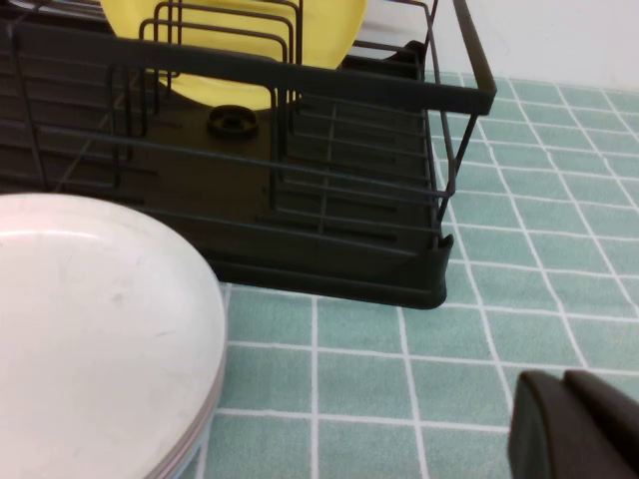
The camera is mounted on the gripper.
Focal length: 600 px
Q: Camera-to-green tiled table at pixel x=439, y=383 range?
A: 32.2 cm
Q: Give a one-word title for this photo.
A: Dishes
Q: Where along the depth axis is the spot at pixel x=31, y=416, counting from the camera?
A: 25.1 cm
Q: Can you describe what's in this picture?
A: A black dish rack holding something yellow stands on a green tiled surface, with a white plate in front of it and part of a dark gripper at the lower right.
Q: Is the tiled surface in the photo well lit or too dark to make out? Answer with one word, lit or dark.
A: Lit
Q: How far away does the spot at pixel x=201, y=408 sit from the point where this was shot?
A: 24.3 cm
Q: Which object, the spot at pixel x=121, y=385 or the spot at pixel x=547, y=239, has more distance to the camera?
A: the spot at pixel x=547, y=239
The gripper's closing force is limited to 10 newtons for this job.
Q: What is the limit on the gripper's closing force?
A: The closing force is limited to 10 newtons.
